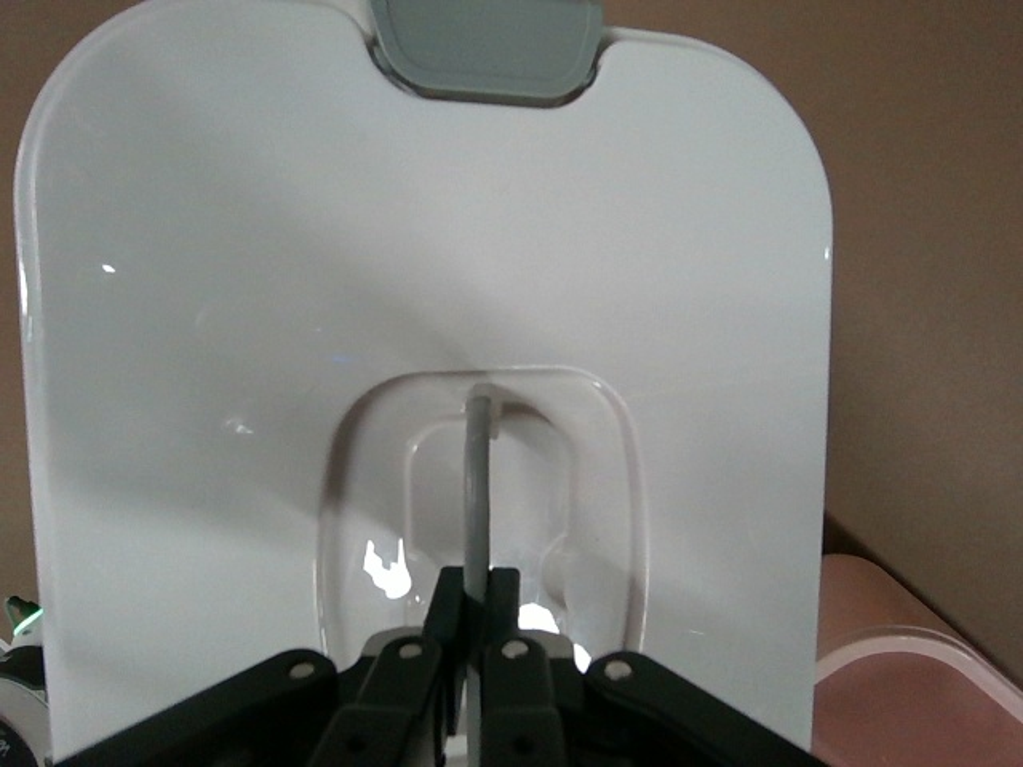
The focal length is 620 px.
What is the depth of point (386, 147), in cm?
17.4
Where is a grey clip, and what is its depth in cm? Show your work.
Location: (505, 51)
Opposite edges: (378, 52), (597, 52)
Apparent size = 597 - 378 = 219 px
True size ~ 6.1 cm
Depth = focal length * true size / apparent size = 620 * 6.1 / 219 = 17.3 cm
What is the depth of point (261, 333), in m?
0.17
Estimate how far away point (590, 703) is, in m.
0.11
